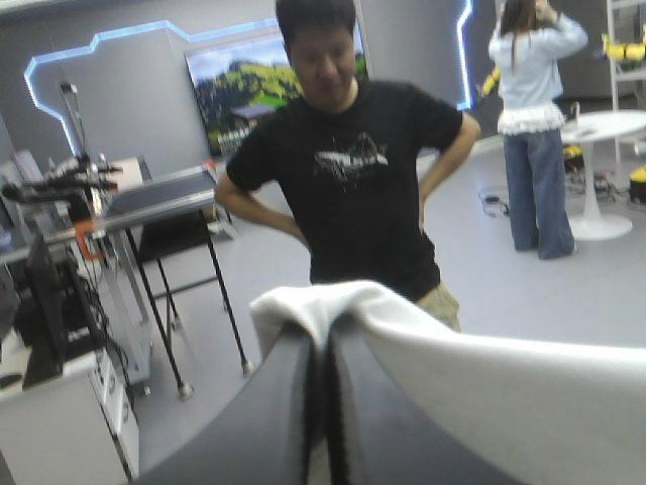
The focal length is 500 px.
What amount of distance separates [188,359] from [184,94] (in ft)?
9.030

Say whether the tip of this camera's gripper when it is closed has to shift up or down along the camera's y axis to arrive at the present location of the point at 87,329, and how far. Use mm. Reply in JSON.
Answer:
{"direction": "down", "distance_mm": 486}

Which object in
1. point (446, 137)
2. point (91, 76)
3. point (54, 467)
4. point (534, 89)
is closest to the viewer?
point (446, 137)

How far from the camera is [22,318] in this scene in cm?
240.8

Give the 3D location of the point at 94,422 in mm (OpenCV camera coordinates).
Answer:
(-933, 855, 2099)

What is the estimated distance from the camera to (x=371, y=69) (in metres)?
5.252

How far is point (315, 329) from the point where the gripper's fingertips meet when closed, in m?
0.016

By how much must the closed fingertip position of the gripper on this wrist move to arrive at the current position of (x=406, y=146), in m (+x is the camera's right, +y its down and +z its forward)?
(0.192, -0.190, 0.986)

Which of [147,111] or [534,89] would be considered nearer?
[534,89]

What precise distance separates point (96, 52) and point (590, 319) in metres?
4.632

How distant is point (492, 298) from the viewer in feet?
10.006

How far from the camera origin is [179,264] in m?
4.709

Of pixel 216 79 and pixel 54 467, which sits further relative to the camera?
pixel 216 79

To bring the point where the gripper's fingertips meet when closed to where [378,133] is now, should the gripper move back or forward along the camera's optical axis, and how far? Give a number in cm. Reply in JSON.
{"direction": "forward", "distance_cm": 96.2}

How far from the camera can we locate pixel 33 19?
4.665 meters

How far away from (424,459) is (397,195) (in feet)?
3.580

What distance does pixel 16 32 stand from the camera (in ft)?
15.366

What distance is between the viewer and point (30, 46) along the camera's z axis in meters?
4.725

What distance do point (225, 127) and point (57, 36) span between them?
1.730 meters

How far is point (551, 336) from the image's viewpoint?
8.391ft

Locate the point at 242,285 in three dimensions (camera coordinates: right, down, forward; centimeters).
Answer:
(-63.1, 56.4, 414.9)

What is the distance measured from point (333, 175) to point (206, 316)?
9.828 ft

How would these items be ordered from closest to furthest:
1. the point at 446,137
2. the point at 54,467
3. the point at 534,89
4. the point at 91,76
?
the point at 446,137, the point at 54,467, the point at 534,89, the point at 91,76

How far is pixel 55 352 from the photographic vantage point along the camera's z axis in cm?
190.8

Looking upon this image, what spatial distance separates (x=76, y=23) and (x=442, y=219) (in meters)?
3.847

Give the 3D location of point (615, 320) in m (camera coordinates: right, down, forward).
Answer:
(1.510, 0.526, 2.569)
